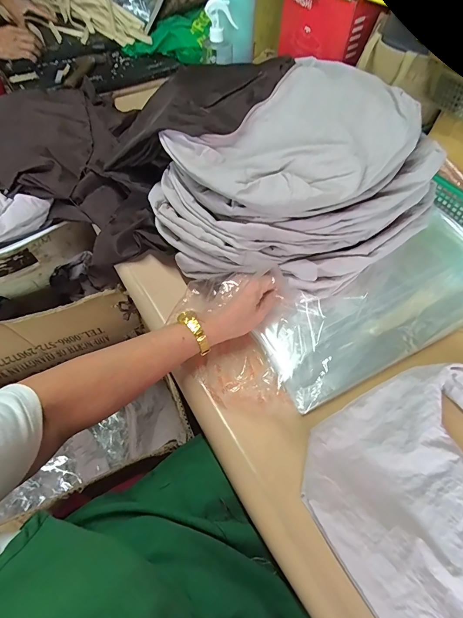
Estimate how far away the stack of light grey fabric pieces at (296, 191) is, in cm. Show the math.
Edges: (148, 193), (435, 191)
Actual size ≈ 42.0 cm
Apparent size = √((435 − 148)² + (193 − 191)²) = 287 px
Focal length ≈ 320 px
Depth = focal length × actual size / apparent size = 320 × 42.0 / 287 = 46.8 cm
